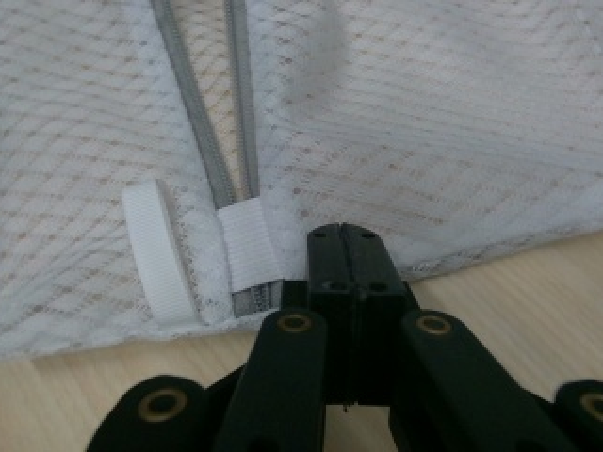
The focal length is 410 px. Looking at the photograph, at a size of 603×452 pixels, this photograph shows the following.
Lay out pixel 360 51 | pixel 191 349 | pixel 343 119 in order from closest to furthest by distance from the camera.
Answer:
1. pixel 191 349
2. pixel 343 119
3. pixel 360 51

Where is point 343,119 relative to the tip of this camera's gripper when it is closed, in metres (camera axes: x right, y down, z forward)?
(0.004, -0.037, 0.004)

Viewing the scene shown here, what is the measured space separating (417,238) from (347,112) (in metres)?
0.044

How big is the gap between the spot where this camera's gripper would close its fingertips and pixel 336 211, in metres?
0.015

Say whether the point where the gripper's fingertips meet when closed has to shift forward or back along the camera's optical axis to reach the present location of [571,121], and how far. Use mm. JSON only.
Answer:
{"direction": "forward", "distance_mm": 23}

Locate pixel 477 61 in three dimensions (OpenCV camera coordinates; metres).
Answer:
(0.060, -0.057, 0.140)

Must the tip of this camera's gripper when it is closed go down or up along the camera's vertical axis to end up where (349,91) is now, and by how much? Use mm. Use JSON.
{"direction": "up", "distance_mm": 48}

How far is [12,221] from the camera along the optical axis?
103 mm

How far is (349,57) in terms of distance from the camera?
5.37 inches

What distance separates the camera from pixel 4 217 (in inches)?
4.12

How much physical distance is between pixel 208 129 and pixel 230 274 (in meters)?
0.043

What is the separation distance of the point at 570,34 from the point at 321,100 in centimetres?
9.6

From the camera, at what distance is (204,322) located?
9.0 cm

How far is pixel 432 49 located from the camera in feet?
0.458

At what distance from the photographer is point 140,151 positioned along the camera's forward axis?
106 millimetres

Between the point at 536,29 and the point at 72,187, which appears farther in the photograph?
the point at 536,29

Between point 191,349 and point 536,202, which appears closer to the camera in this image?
point 191,349

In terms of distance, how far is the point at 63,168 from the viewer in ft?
0.326

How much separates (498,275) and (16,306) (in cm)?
12.0

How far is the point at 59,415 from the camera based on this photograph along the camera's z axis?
102mm

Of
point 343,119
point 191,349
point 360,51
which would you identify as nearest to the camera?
point 191,349

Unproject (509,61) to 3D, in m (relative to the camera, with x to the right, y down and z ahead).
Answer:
(0.072, -0.057, 0.141)

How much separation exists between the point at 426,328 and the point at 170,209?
64mm

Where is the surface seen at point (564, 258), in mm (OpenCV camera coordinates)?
(75, 9, 116)

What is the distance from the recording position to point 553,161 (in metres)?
0.128

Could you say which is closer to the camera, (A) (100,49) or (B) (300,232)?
(B) (300,232)
